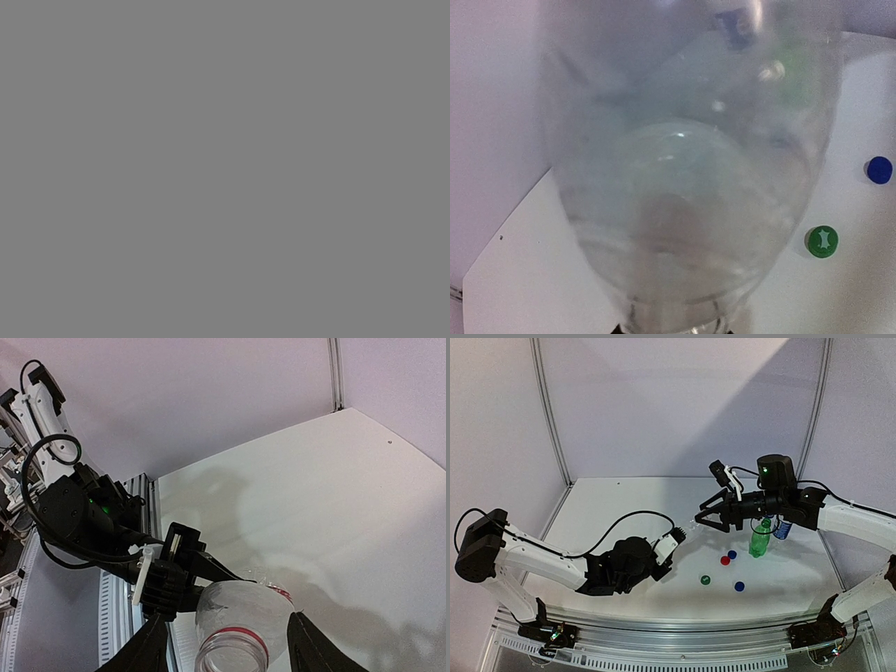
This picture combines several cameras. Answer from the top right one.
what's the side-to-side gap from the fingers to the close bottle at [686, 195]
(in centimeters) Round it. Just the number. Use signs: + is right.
+2
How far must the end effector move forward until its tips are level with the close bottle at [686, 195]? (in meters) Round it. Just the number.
0.20
